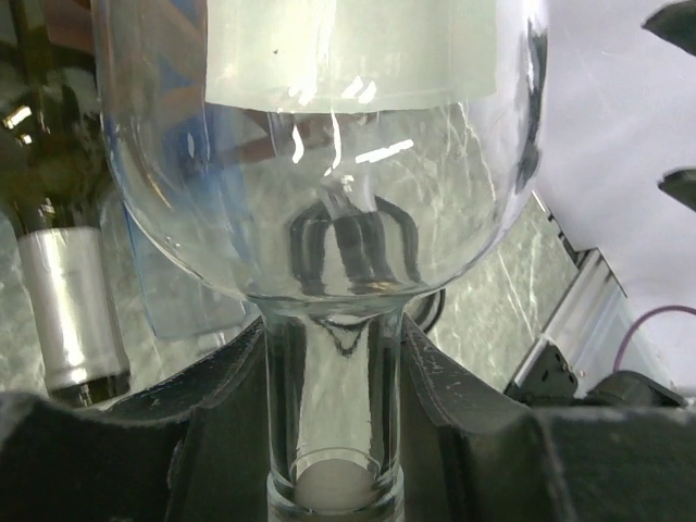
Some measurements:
**What's the range from the camera to the spot at x=11, y=374, in mm? Number only.**
294

**How far does the camera sit from the spot at x=461, y=377, in mm? Number only.**
89

**Checking: how far is the spot at x=34, y=208 from my camera right now, in mm? Number only.**
178

**Can you tell if the spot at x=436, y=54 is closer to the camera than the spot at x=673, y=226? Yes or no?**
yes

**Estimate how far from the lens the spot at x=530, y=275 is. Answer in mm. Number only.**
578

